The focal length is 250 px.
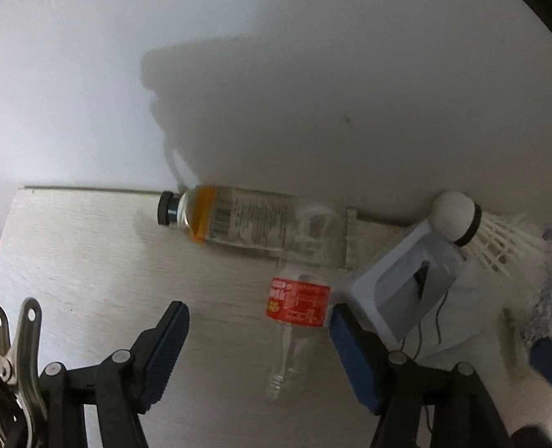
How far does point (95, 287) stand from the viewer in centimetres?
16.8

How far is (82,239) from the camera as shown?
179 mm

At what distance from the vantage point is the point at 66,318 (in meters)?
0.153

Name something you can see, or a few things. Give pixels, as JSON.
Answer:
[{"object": "shuttlecock", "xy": [469, 227]}, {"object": "amber bottle", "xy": [227, 219]}, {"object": "red-labelled clear bottle", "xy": [296, 322]}, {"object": "wall", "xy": [308, 84]}]

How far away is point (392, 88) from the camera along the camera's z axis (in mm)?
115

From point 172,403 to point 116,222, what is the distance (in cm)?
16.0

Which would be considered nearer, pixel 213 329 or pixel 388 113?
pixel 388 113

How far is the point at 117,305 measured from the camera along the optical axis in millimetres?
167

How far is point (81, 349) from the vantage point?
147mm

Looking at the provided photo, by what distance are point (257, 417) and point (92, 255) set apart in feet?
0.633

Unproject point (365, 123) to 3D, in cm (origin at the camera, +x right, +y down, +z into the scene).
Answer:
(5.7, -6.4, 14.4)

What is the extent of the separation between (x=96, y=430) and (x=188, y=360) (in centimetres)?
12.0

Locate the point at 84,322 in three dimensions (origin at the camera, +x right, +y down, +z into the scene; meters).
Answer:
(-0.161, 0.081, 0.156)

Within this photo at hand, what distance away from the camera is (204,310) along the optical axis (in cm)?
17.9

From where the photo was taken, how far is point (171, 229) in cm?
19.9

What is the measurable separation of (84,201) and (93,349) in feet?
0.451
